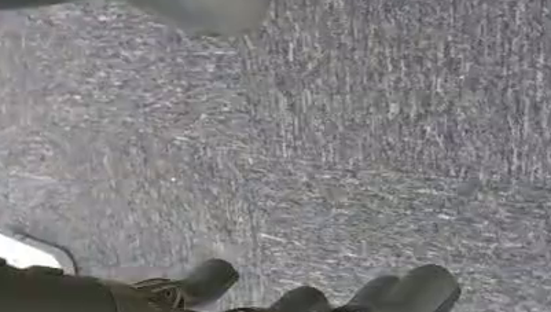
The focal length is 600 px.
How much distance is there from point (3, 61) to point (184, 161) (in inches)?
20.02

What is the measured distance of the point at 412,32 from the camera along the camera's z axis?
666mm

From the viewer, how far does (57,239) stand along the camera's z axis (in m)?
1.30

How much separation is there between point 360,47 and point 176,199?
1.457ft

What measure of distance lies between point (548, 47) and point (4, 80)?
3.419ft

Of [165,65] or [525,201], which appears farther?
[165,65]

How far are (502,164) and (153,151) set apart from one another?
22.99 inches

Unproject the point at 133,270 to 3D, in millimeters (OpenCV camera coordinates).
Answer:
(-276, 224, 1151)

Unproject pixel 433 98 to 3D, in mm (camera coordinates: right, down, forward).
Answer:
(176, -63, 669)

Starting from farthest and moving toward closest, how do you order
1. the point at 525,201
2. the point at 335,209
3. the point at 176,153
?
the point at 176,153 → the point at 335,209 → the point at 525,201

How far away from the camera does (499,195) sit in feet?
2.13

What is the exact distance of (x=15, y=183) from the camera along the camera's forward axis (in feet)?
4.39

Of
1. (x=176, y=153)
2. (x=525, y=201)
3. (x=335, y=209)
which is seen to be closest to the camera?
(x=525, y=201)

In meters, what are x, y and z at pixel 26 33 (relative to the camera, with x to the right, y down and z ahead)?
(-0.460, -0.223, 1.145)

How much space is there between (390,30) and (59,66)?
0.67m

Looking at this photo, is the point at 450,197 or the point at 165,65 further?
the point at 165,65

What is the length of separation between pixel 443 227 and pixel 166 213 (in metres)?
0.51

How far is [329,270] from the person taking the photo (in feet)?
2.74

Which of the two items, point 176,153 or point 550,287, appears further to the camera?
point 176,153

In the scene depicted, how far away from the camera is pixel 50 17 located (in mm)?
1082

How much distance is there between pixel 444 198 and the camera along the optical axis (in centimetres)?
69.2

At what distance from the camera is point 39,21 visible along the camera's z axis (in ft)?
3.64

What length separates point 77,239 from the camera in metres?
1.25
